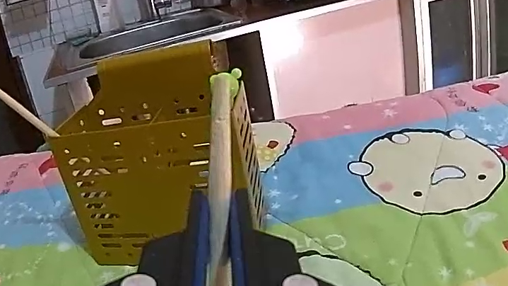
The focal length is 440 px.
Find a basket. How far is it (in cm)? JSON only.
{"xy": [133, 154], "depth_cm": 31.7}
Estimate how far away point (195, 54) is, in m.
0.365
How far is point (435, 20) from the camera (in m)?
1.417
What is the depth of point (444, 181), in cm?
34.9
